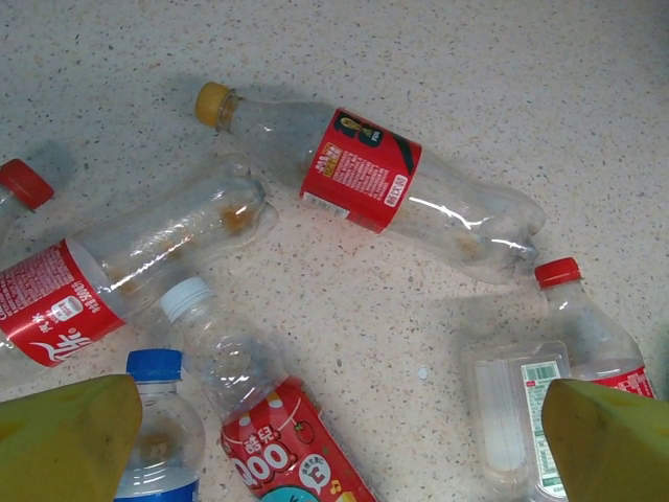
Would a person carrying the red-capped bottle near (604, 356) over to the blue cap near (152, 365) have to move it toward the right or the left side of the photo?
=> Left.
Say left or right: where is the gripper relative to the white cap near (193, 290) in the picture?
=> Right.
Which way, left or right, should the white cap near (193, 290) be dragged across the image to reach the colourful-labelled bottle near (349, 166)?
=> Right.
